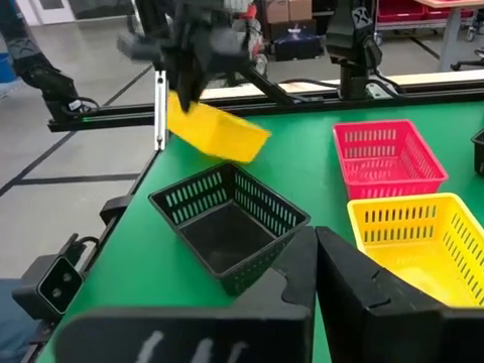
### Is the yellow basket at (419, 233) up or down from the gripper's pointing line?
down

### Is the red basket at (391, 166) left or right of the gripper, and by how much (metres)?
0.142 m to the right

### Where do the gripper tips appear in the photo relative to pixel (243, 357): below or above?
above

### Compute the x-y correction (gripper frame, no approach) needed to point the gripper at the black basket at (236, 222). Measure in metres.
0.066 m to the left, then 0.126 m down

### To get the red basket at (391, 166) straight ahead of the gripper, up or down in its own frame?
down

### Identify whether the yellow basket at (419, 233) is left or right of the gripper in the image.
right

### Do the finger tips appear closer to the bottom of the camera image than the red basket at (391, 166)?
yes

